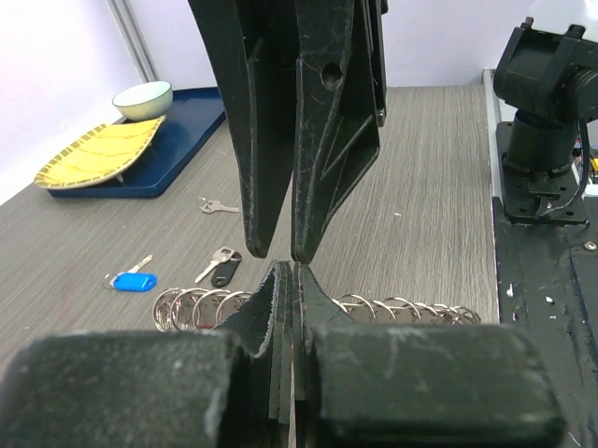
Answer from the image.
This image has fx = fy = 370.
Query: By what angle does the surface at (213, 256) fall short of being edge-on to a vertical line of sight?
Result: 90°
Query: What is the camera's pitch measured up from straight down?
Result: 50°
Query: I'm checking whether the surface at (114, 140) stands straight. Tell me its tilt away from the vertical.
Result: 86°
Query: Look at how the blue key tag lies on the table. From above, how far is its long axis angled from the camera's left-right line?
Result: 6°
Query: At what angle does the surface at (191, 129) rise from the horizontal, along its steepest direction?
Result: 1°
